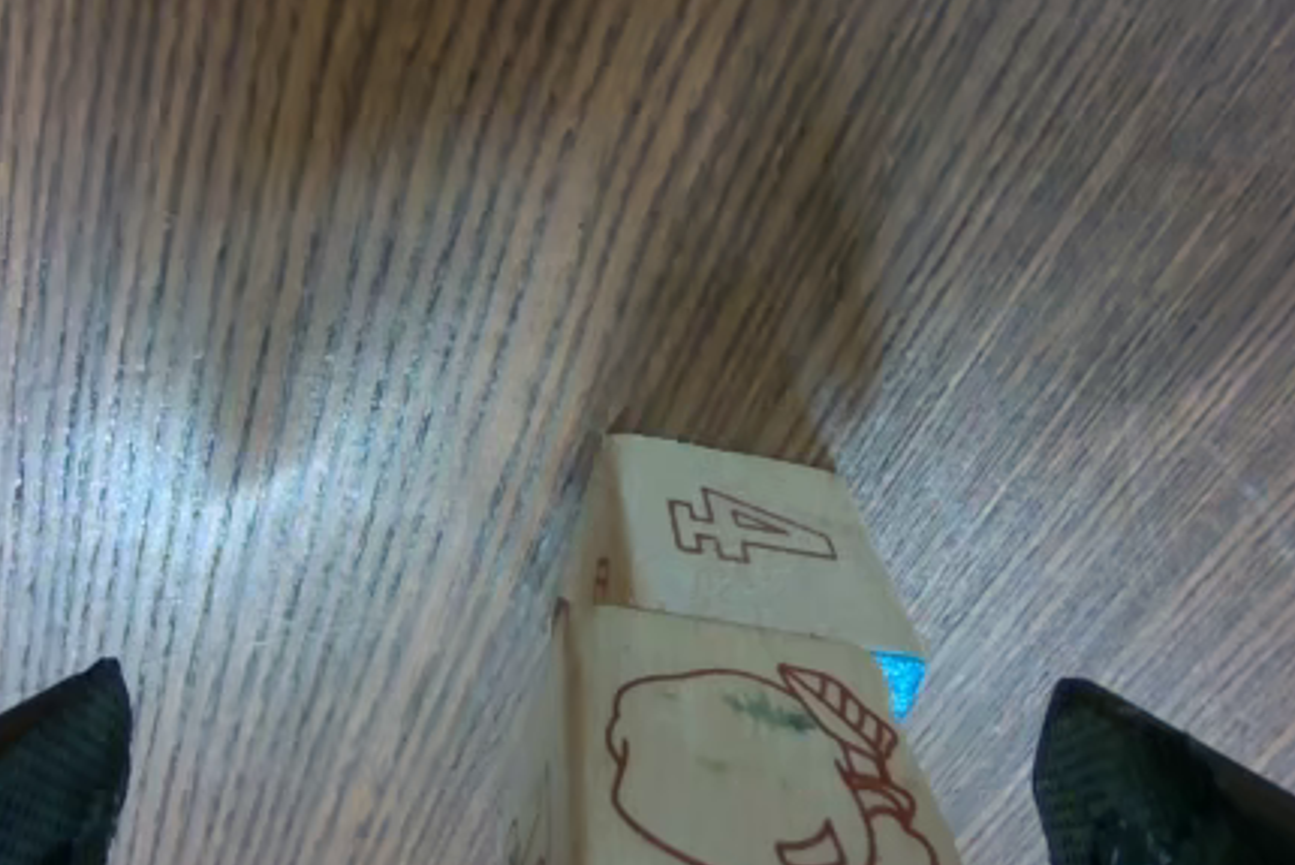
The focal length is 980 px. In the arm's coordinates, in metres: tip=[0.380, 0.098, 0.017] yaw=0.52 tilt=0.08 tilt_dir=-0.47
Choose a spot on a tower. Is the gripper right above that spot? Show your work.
Tower: pixel (733, 700)
Going straight down, the gripper lands at: (573, 551)
Gap right in the picture ≈ 0.011 m
Gap up in the picture ≈ 0.015 m (as if seen from straight overhead; perspective puts the point's pixel below the landing spot)
Picture right, in the arm's axes = (cos(yaw), sin(yaw)) = (cos(0.52), sin(0.52)) = (0.868, 0.497)
Picture up, in the arm's axes = (-sin(yaw), cos(yaw)) = (-0.497, 0.868)
Move = gap right × picture right + gap up × picture up = 0.011 × (0.868, 0.497) + 0.015 × (-0.497, 0.868) = (0.002, 0.018) m
Target = tip + move = (0.380, 0.098) + (0.002, 0.018) = (0.382, 0.116) m
Distance to move = √(0.002² + 0.018²) = 0.018 m
Lined up (within 0.02 m)? 0.018 < 0.02, so yes
